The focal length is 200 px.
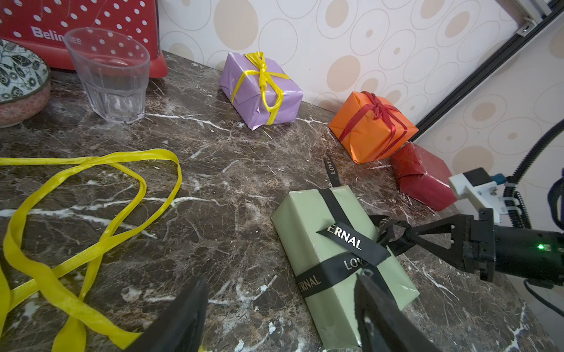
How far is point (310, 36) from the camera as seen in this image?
0.522 m

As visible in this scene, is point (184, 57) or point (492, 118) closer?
point (184, 57)

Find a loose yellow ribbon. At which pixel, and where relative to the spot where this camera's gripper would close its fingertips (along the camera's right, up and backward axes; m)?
(51,282), offset (-0.190, -0.032, -0.068)

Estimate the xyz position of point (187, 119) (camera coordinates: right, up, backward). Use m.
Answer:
(-0.167, 0.095, -0.359)

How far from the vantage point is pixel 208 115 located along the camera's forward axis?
38.9cm

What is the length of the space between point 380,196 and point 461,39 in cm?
52.1

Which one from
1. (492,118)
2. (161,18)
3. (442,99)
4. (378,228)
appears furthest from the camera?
(442,99)

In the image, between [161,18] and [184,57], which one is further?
[184,57]

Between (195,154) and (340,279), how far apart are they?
0.268 meters

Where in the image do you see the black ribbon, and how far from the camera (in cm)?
(350, 243), 25.0 cm

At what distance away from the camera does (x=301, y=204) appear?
26.6 centimetres

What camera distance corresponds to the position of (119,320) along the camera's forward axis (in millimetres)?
180

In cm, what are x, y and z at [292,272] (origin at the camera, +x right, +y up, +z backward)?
(1.8, -12.6, -27.5)

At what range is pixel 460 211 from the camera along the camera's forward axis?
2.177 ft

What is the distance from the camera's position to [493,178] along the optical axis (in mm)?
298

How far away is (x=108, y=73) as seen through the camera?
0.238 m

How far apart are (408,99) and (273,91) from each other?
59.2 centimetres

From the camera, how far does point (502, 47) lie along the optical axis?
23.74 inches

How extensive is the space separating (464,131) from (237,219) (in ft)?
2.745
